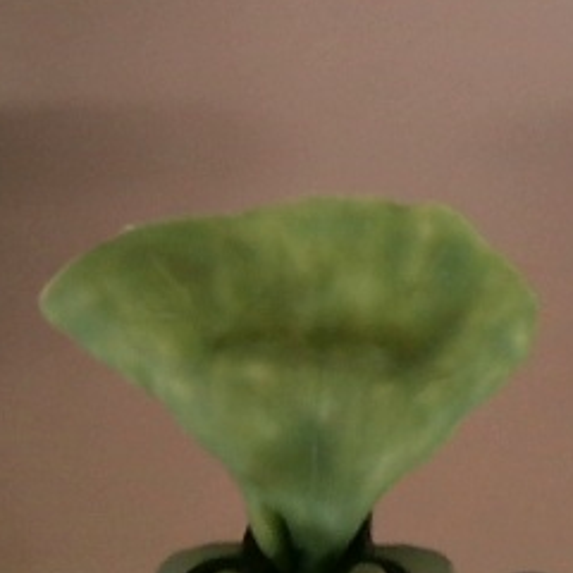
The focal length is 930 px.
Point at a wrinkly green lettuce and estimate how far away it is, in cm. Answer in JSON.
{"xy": [318, 335], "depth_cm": 14.4}
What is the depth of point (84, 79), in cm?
33.2
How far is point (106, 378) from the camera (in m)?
0.370
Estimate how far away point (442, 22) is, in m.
0.340
